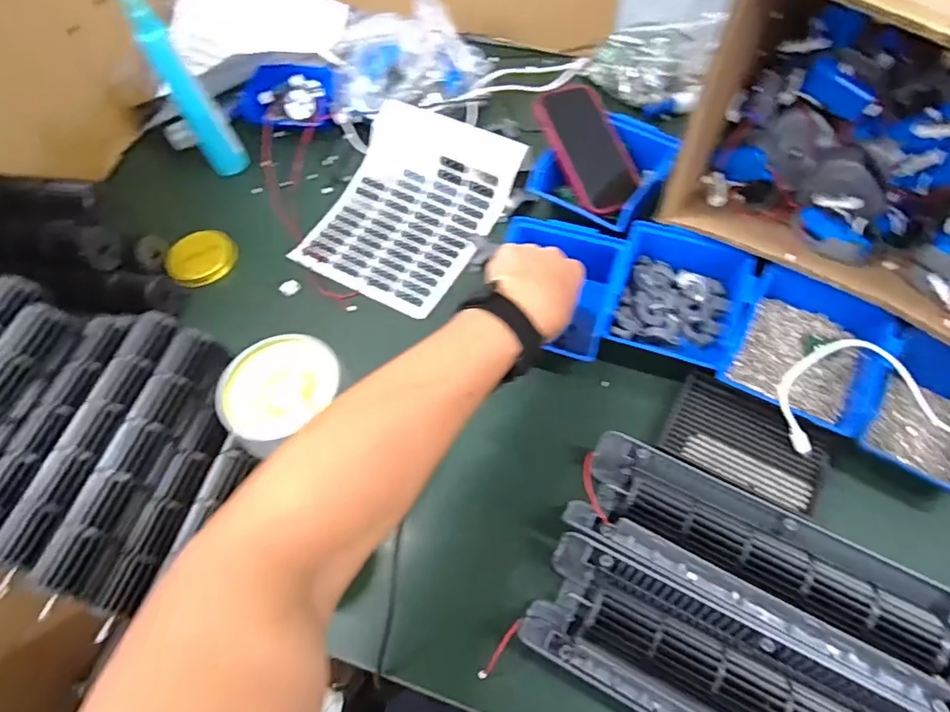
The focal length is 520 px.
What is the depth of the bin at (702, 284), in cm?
51.1
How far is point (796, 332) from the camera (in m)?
0.45
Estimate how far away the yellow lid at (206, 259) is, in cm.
60.0
